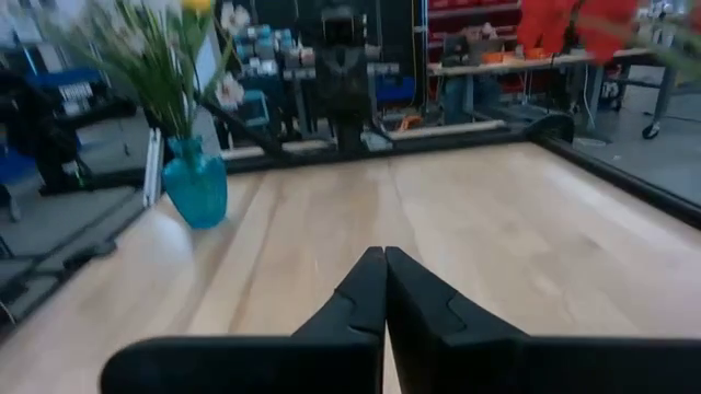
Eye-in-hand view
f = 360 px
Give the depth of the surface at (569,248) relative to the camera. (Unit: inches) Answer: around 14.8 in
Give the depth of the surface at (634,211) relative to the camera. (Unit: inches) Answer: around 17.0 in
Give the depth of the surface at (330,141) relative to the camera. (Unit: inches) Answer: around 31.6 in
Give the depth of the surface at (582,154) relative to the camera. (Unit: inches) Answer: around 22.9 in
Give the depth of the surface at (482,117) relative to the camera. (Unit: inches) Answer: around 89.7 in
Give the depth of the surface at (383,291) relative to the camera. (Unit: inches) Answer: around 2.9 in
